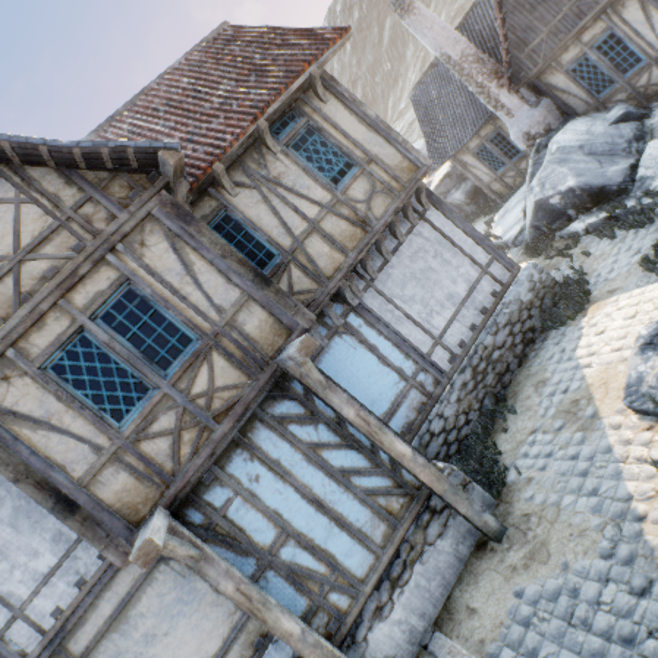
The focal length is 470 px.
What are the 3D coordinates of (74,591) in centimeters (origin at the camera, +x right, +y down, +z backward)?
(-407, 414, -767)

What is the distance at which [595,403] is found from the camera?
727 centimetres

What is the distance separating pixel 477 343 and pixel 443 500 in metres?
3.67

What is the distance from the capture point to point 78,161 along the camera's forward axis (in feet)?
20.5

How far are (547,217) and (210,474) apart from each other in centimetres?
1097

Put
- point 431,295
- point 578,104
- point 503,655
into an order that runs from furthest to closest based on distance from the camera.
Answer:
point 578,104, point 431,295, point 503,655

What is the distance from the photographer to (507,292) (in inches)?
397

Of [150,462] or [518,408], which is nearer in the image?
[150,462]

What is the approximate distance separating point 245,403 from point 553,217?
10.2 m

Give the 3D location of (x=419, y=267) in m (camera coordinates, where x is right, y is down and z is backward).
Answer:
(1.87, -1.31, -9.72)

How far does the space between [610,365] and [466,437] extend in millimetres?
2834

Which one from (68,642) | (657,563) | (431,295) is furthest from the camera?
(431,295)

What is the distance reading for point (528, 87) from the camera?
14772 millimetres

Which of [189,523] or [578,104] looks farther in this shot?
[578,104]

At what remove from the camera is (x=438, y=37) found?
14.6m

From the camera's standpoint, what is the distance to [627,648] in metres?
4.77

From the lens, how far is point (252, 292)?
22.5 feet

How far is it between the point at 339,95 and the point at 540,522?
26.7ft

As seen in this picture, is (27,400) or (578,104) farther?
(578,104)

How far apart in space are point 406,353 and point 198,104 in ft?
21.4

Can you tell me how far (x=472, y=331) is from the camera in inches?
386

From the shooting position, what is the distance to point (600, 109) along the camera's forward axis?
14126mm

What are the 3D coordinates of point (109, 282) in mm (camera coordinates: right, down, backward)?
(-3055, -667, -6366)
